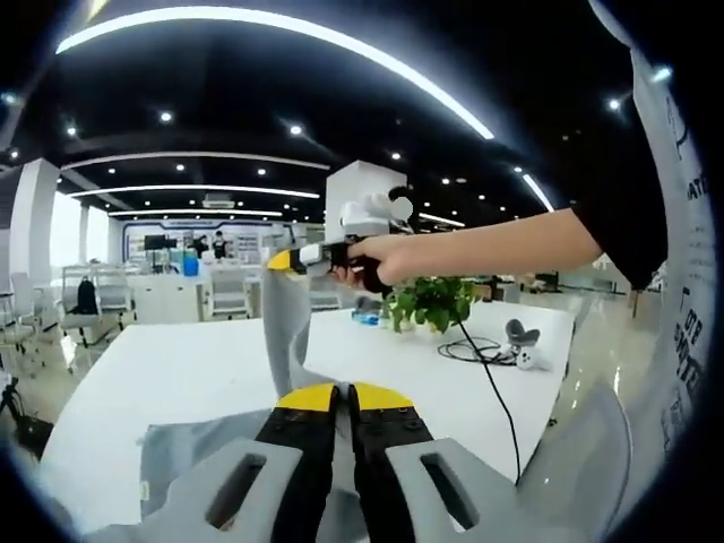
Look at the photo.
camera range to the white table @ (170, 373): 48 centimeters.
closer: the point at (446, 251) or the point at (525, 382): The point at (446, 251).
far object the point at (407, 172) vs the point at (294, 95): The point at (407, 172).
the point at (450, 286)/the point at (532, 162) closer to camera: The point at (450, 286).
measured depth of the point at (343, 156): 384 centimeters.
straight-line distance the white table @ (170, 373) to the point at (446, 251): 72 centimeters.
